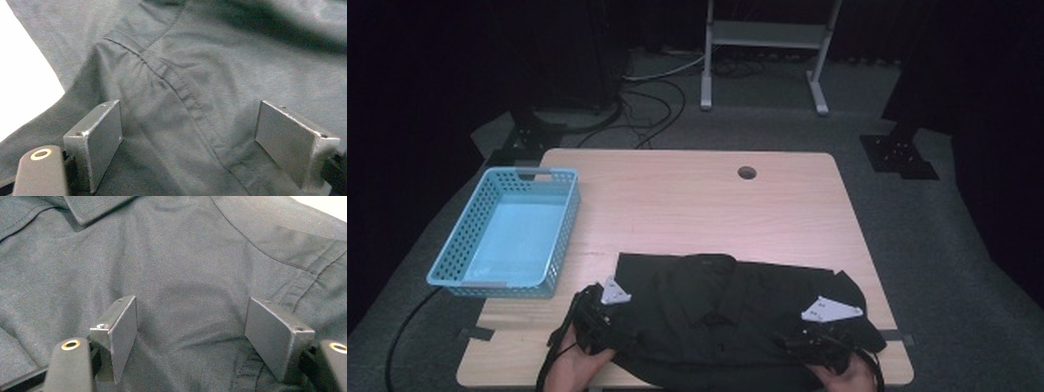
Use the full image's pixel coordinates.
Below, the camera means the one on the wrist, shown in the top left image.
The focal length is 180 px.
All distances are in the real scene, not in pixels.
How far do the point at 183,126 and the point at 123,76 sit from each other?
63 millimetres

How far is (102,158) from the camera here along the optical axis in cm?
7.7

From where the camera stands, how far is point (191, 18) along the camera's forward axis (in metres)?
0.16

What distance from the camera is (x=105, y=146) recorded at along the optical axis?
79 millimetres

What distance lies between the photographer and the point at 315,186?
0.07m

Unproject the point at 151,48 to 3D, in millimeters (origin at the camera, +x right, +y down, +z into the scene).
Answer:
(-20, -45, 159)

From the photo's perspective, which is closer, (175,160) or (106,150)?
(106,150)

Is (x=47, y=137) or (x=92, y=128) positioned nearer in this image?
(x=92, y=128)

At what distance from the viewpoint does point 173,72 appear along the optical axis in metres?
0.15

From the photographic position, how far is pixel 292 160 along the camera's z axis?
75mm

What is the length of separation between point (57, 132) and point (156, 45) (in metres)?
0.10

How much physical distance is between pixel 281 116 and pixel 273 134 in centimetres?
1.1

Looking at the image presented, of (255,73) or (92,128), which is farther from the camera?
(255,73)

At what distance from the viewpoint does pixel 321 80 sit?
137mm

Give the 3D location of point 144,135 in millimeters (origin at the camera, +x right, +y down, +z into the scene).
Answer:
(-20, 26, 124)

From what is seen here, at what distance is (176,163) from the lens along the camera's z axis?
0.372 feet

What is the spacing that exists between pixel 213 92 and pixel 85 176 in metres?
0.10
